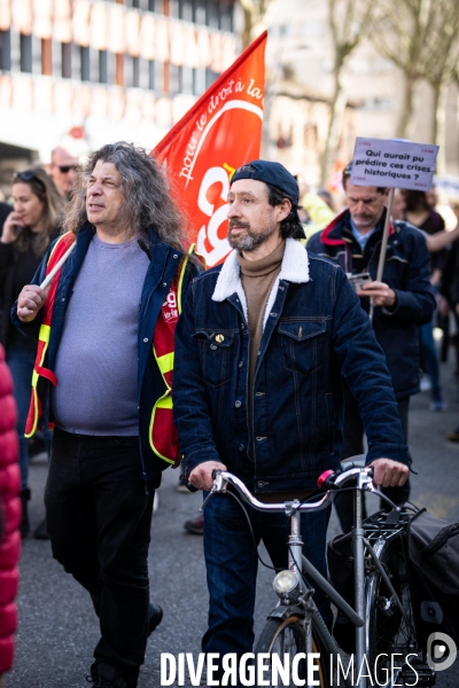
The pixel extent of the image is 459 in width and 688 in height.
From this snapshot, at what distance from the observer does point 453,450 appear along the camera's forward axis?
31.1ft

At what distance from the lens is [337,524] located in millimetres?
7176

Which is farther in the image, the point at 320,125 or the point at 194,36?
the point at 320,125

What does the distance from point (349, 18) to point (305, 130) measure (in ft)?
104

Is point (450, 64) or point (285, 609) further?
point (450, 64)

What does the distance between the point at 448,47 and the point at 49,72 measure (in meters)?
13.9

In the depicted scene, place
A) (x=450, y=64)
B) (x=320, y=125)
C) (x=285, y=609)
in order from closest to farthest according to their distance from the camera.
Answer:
(x=285, y=609) → (x=450, y=64) → (x=320, y=125)

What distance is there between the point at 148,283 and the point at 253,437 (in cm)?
81

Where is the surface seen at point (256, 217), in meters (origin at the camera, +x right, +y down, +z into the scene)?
(0.09, -0.43, 3.93)

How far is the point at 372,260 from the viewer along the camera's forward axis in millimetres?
5719

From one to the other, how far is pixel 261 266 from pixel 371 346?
47 centimetres

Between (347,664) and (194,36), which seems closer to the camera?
(347,664)

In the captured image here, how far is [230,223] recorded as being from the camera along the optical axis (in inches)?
156

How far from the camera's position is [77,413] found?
14.2ft

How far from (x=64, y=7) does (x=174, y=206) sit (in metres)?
37.7

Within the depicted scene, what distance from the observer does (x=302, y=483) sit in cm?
389

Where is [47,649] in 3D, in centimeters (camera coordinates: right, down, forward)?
(-80, 134, 504)

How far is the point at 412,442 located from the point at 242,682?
6.36 m

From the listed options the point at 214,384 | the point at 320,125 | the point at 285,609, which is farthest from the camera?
the point at 320,125

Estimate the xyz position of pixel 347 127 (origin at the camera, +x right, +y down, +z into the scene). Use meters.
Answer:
(7.97, -14.66, 77.88)

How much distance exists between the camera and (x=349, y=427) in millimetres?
5805

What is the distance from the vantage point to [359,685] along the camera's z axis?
12.4ft

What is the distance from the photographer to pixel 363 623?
3807 mm
